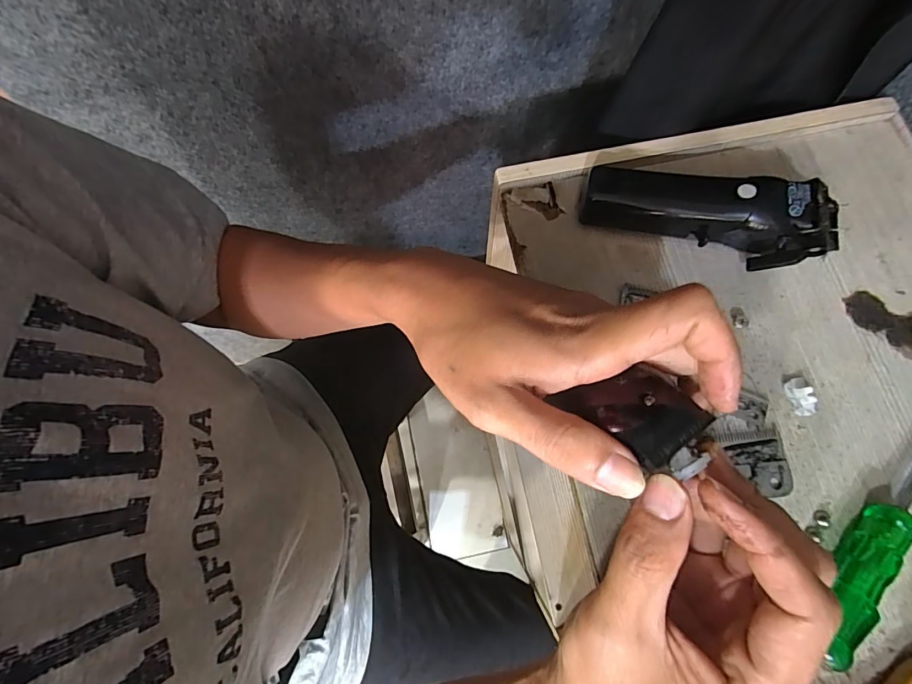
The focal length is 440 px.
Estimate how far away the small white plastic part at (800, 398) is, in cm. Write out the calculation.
Endpoints: (791, 376), (811, 415)
True size ≈ 2.7 cm
Size in pixels = √((811 − 791)² + (415 − 376)²) = 44 px
Distance = focal length × true size / size in pixels = 440 × 2.7 / 44 = 27.0 cm
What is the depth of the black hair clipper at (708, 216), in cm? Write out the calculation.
Endpoints: (577, 213), (838, 228)
True size ≈ 16.9 cm
Size in pixels = √((838 − 577)² + (228 − 213)²) = 261 px
Distance = focal length × true size / size in pixels = 440 × 16.9 / 261 = 28.5 cm
